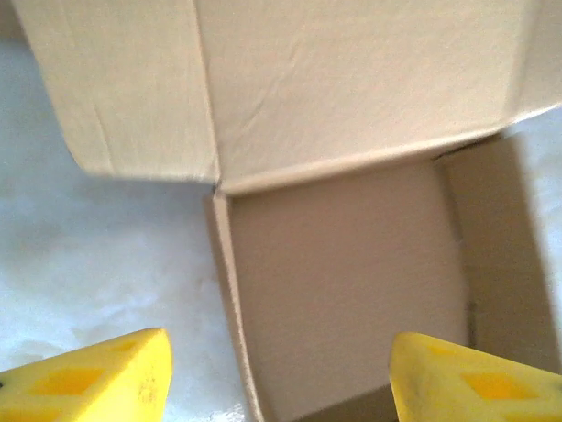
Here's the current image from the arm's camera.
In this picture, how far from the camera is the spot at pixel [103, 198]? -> 17.6 centimetres
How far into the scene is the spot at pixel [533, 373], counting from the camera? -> 6.8 centimetres
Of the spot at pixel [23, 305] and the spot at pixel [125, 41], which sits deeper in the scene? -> the spot at pixel [23, 305]
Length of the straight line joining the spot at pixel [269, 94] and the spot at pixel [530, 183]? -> 20.8 centimetres
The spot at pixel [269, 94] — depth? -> 12.9 centimetres
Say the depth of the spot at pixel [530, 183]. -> 24.3 centimetres
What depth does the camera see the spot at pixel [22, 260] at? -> 16.6 centimetres
